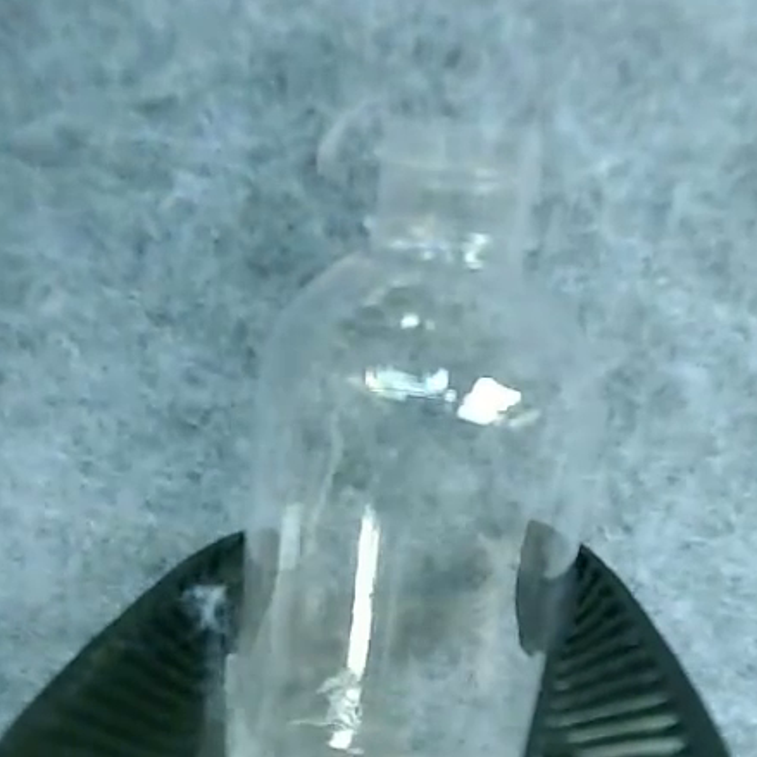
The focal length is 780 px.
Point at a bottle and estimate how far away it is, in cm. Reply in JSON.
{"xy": [430, 404], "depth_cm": 10.6}
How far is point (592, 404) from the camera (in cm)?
11.3
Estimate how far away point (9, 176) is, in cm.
10.4
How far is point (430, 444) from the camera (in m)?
0.11
